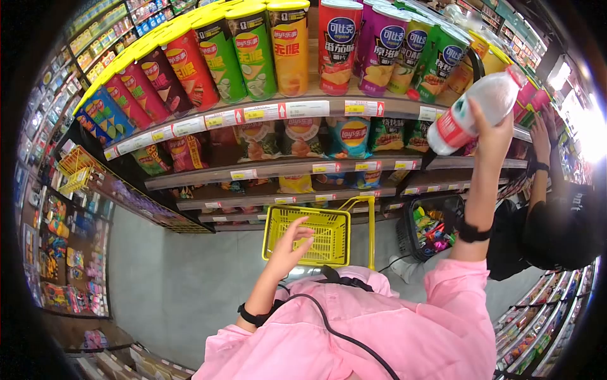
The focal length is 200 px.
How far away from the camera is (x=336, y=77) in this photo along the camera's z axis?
0.344 m

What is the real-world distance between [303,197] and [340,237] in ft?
1.040

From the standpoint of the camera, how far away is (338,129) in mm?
532

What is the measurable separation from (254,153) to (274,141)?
7.2cm

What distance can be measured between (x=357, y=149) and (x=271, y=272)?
1.402 feet

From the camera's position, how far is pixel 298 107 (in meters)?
0.395

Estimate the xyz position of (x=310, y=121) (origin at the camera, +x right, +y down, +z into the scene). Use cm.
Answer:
(-0.2, -20.9, 54.2)

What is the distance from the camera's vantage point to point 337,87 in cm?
36.9

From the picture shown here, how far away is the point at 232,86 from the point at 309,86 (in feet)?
0.567

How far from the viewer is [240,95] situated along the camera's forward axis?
1.252 ft

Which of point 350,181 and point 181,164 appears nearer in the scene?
point 181,164

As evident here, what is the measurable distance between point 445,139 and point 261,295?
0.443m

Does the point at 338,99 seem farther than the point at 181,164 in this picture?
No

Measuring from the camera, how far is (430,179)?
0.875 metres

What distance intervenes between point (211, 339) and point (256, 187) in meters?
0.689

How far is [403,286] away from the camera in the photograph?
1.128 meters

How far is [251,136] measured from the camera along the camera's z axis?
562 mm

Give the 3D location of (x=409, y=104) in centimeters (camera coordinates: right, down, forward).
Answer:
(32.6, -29.4, 53.9)

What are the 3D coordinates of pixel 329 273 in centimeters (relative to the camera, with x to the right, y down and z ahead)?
(5.2, 22.0, 50.7)

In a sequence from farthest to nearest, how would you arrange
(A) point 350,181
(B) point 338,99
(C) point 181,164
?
(A) point 350,181 → (C) point 181,164 → (B) point 338,99

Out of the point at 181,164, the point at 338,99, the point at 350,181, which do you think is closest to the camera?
the point at 338,99

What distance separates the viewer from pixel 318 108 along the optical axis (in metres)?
0.397
